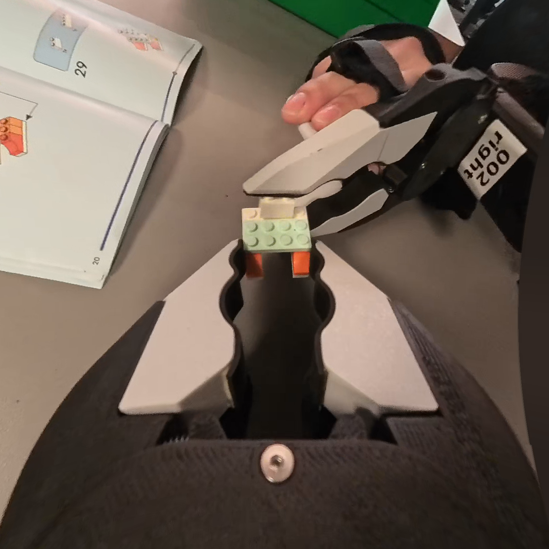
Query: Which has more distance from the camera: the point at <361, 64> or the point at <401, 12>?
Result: the point at <401, 12>
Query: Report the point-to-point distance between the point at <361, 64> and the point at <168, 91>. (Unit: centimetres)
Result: about 13.7 cm
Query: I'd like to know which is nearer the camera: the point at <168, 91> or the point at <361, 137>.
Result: the point at <361, 137>
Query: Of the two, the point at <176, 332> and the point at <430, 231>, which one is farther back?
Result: the point at <430, 231>
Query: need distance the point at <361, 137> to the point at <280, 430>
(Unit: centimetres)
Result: about 14.3 cm
